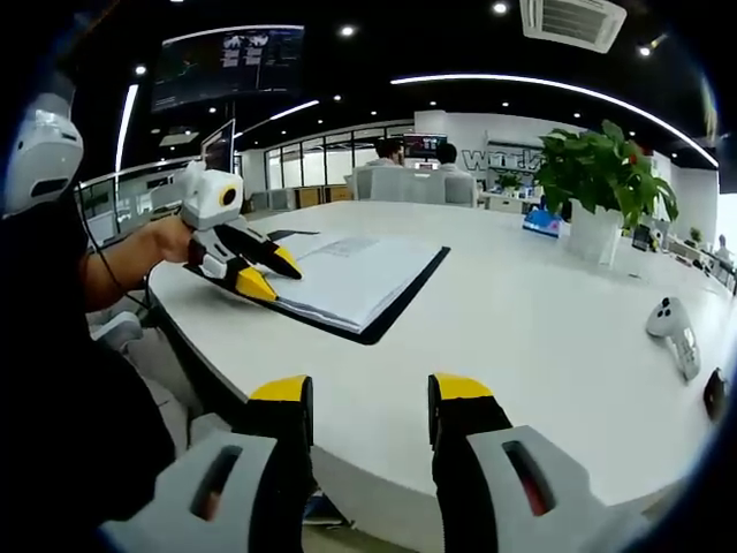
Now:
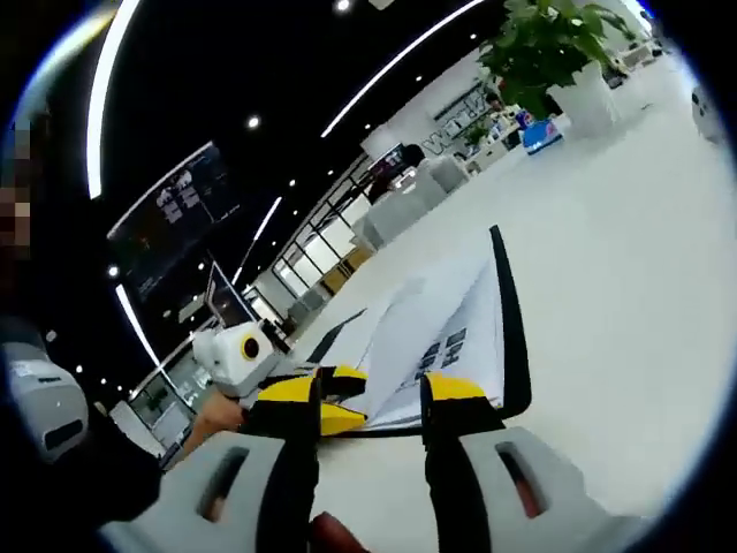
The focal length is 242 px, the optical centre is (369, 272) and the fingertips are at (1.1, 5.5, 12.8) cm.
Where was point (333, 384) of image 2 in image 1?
[270, 258]
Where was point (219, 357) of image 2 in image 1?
[200, 189]
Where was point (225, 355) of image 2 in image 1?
[206, 190]
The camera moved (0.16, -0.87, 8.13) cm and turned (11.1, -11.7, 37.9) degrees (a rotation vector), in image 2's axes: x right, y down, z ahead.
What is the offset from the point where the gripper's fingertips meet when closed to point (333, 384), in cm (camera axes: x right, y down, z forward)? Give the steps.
In image 1: (270, 258)
Lens distortion: too large to triangulate
Estimated depth ≈ 23.6 cm
Right of the camera ≈ -3.9 cm
Down from the camera ≈ 11.9 cm
From the fingertips = (right, down, depth) − fingertips = (-3.9, 11.9, 23.6) − (1.1, 5.5, 12.8) = (-5.0, 6.4, 10.8) cm
Between the fingers? no
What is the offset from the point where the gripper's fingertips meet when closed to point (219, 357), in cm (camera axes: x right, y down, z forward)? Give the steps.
In image 1: (200, 189)
Lens distortion: too large to triangulate
Estimated depth ≈ 19.1 cm
Right of the camera ≈ -14.6 cm
Down from the camera ≈ 8.3 cm
From the fingertips = (right, down, depth) − fingertips = (-14.6, 8.3, 19.1) − (1.1, 5.5, 12.8) = (-15.7, 2.8, 6.3) cm
Between the fingers? no
